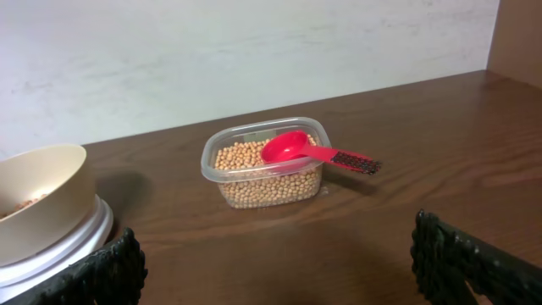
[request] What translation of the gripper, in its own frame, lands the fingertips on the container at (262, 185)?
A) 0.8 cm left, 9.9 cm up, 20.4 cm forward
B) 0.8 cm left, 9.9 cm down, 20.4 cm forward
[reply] B
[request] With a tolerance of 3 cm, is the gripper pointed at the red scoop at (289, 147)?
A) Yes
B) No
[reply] B
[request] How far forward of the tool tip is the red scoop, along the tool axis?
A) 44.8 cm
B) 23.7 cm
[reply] B
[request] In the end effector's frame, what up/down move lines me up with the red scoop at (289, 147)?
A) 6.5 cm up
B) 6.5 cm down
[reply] B
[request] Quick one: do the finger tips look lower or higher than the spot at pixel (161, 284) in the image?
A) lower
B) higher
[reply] B
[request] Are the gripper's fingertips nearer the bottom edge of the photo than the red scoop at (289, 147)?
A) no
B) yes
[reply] B
